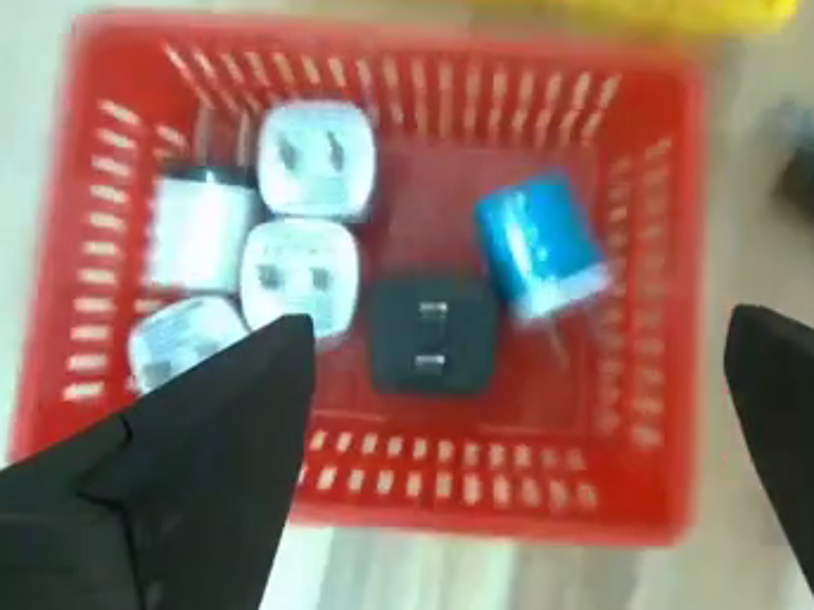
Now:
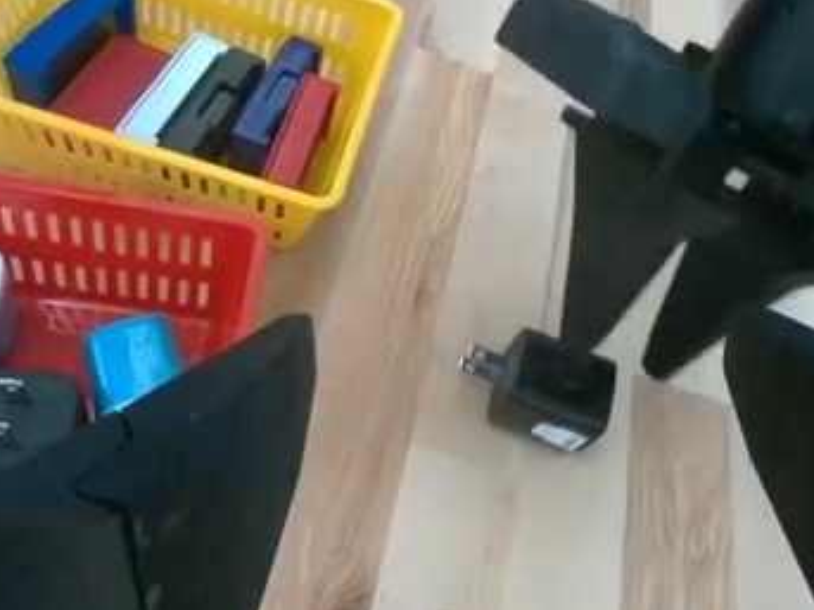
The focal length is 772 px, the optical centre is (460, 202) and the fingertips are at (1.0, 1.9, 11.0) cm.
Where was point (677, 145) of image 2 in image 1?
out of view
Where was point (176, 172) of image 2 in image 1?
out of view
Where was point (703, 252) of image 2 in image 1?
out of view
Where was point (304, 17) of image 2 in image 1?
out of view
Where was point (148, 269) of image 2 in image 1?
[529, 106]
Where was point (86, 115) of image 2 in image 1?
out of view
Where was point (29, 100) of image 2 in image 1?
out of view
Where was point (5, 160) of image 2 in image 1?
out of view
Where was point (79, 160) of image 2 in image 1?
out of view
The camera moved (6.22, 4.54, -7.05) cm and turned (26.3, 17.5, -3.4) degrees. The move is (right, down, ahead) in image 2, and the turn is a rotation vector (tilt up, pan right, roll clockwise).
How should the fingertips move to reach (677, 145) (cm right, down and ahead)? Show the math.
Same point in image 1: out of view, so can't triangulate
Estimated depth ≈ 19.6 cm
Right of the camera = (x − centre x) × depth / focal length = (677 − 460) × 19.6 / 772 = 5.5 cm
Down from the camera = (y − centre y) × depth / focal length = (145 − 202) × 19.6 / 772 = -1.4 cm
From the fingertips = (right, down, depth) − fingertips = (5.5, -1.4, 19.6) − (1.0, 1.9, 11.0) = (4.5, -3.3, 8.6) cm
Would the fingertips close on that exact spot? no
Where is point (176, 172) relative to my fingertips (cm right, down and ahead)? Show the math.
Same point in image 1: out of view, so can't triangulate
Estimated depth ≈ 26.7 cm
Right of the camera = (x − centre x) × depth / focal length = (176 − 460) × 26.7 / 772 = -9.8 cm
Down from the camera = (y − centre y) × depth / focal length = (172 − 202) × 26.7 / 772 = -1.0 cm
From the fingertips = (right, down, depth) − fingertips = (-9.8, -1.0, 26.7) − (1.0, 1.9, 11.0) = (-10.8, -2.9, 15.7) cm
Would the fingertips close on that exact spot? no
